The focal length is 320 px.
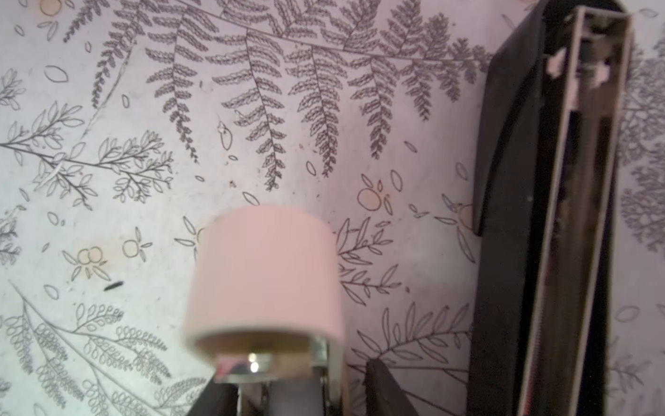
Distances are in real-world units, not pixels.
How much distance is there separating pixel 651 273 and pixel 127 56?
0.627ft

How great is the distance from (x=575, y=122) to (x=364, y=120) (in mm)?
57

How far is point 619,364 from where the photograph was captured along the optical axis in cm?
10.8

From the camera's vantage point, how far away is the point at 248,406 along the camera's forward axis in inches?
3.00

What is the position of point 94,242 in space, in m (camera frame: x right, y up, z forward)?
(-0.083, -0.011, 0.103)

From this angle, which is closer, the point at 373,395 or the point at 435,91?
the point at 373,395

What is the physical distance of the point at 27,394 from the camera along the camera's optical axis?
0.322 ft

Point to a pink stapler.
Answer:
[265,275]

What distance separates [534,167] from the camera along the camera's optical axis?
85 millimetres

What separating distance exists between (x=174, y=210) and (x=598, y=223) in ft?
0.40

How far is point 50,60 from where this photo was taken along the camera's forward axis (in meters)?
0.11

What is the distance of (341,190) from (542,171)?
55mm

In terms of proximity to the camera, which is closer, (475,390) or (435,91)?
(475,390)

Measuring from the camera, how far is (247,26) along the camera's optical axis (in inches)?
4.45

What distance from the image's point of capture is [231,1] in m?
0.11

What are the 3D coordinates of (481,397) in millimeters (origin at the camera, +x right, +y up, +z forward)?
(39, -47, 90)

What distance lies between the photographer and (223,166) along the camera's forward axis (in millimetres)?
108
